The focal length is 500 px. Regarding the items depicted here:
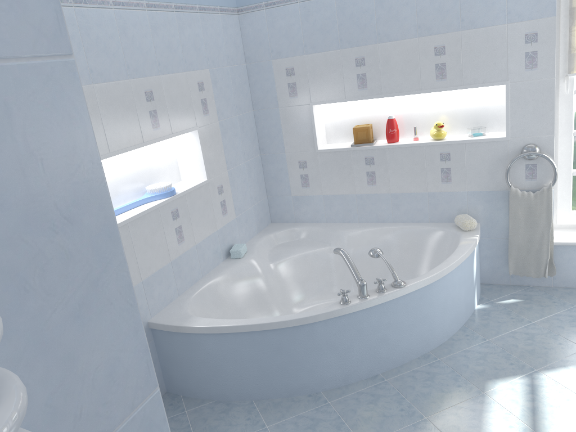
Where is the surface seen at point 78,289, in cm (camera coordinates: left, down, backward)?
(18, 6, -43)

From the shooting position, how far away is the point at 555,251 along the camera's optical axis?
318 centimetres

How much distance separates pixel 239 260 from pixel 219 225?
0.26 meters

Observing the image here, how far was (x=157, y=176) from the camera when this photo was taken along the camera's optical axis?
9.84ft

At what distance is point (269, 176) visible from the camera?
3.83 meters

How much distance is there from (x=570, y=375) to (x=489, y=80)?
1.71m

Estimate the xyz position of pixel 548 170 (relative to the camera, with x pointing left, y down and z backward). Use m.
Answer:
(-1.59, -0.28, -3.05)

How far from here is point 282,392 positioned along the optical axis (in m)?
2.56

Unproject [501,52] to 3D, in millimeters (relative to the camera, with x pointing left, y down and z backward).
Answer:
(-1259, -967, -2941)

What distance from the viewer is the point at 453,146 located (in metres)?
3.22

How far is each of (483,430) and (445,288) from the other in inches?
31.6

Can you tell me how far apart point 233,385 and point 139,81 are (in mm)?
1649

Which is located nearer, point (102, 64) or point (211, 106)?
point (102, 64)

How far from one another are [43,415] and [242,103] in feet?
10.9

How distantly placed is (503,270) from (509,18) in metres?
1.59

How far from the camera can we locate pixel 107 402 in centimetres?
46

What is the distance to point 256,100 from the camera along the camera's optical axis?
367cm

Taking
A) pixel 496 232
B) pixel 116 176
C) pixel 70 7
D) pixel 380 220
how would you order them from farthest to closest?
pixel 380 220 → pixel 496 232 → pixel 116 176 → pixel 70 7

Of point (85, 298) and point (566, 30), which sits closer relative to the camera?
point (85, 298)

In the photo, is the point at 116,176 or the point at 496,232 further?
the point at 496,232

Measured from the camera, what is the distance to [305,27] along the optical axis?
335 cm

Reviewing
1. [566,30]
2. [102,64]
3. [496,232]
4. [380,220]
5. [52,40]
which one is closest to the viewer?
[52,40]

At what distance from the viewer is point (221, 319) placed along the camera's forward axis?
2.53 metres
